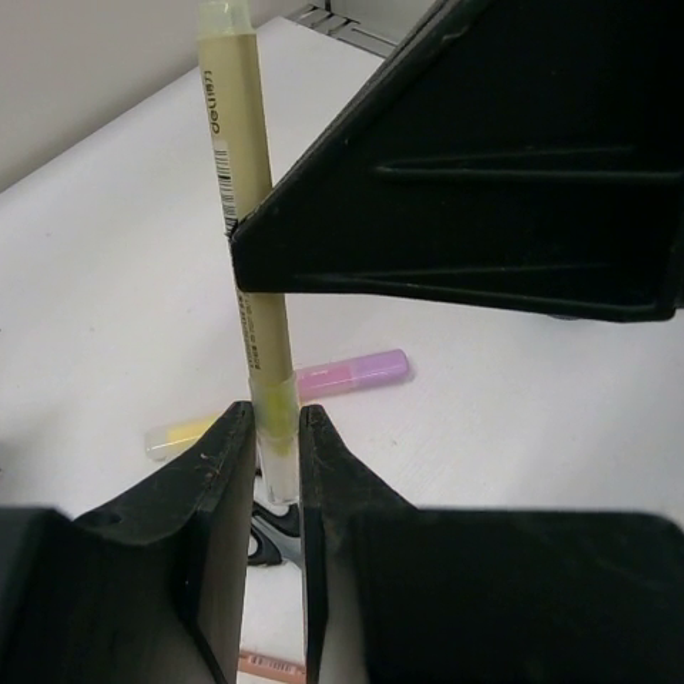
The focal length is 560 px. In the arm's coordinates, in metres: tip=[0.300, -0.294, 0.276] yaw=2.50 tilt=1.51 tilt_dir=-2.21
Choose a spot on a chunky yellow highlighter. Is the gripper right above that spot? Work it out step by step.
Chunky yellow highlighter: pixel (227, 43)
Where the gripper would land: (275, 413)
Error right in the image ≈ -0.003 m
Error up in the image ≈ 0.028 m
Image right, in the arm's axes = (cos(yaw), sin(yaw)) = (cos(2.50), sin(2.50)) = (-0.801, 0.598)
Image up, in the arm's axes = (-sin(yaw), cos(yaw)) = (-0.598, -0.801)
Move = error right × image right + error up × image up = -0.003 × (-0.801, 0.598) + 0.028 × (-0.598, -0.801) = (-0.014, -0.024) m
Goal = tip + move = (0.300, -0.294) + (-0.014, -0.024) = (0.286, -0.318) m
Distance to move = √((-0.014)² + (-0.024)²) = 0.028 m
Lined up (within 0.02 m)? 0.028 ≥ 0.02, so no
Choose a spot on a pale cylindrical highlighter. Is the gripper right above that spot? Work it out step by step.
Pale cylindrical highlighter: pixel (379, 369)
Where the gripper would land: (275, 413)
Error right in the image ≈ 0.060 m
Error up in the image ≈ 0.166 m
Image right, in the arm's axes = (cos(yaw), sin(yaw)) = (cos(2.50), sin(2.50)) = (-0.801, 0.598)
Image up, in the arm's axes = (-sin(yaw), cos(yaw)) = (-0.598, -0.801)
Move = error right × image right + error up × image up = 0.060 × (-0.801, 0.598) + 0.166 × (-0.598, -0.801) = (-0.147, -0.097) m
Goal = tip + move = (0.300, -0.294) + (-0.147, -0.097) = (0.153, -0.391) m
Distance to move = √((-0.147)² + (-0.097)²) = 0.176 m
Lined up (within 0.02 m)? 0.176 ≥ 0.02, so no
